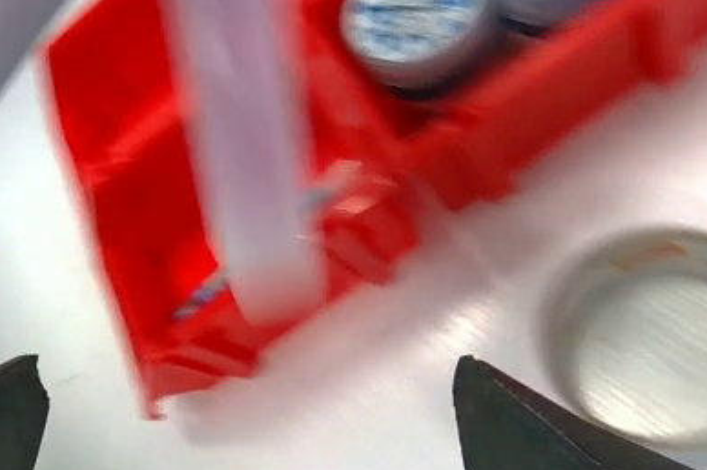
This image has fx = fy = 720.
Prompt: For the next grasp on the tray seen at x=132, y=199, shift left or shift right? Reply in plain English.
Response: With the gripper as reference, the tray seen at x=132, y=199 sits to the left.

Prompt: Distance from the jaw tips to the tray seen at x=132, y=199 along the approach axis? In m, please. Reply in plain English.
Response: The fingertips would draw even with the tray seen at x=132, y=199 after a forward move of 0.213 m.

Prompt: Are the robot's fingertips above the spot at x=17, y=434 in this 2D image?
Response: Yes.

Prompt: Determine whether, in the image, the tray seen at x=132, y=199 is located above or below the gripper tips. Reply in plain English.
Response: The tray seen at x=132, y=199 appears above the gripper tips in the image.

